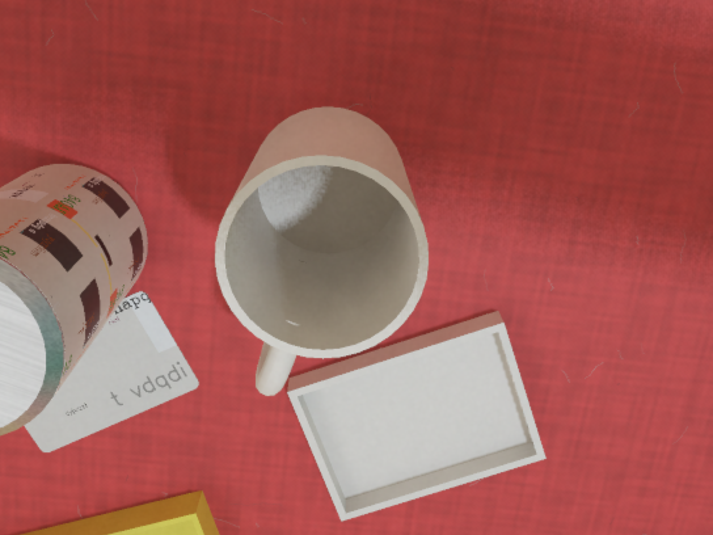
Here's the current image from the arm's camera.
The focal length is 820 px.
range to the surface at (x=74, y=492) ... 40.6 centimeters.
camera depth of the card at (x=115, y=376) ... 38.5 centimeters.
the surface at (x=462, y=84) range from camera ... 34.5 centimeters.
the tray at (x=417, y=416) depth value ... 39.2 centimeters.
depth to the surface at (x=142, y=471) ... 40.3 centimeters.
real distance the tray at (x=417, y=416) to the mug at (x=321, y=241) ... 9.9 centimeters.
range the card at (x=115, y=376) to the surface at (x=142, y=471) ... 5.3 centimeters.
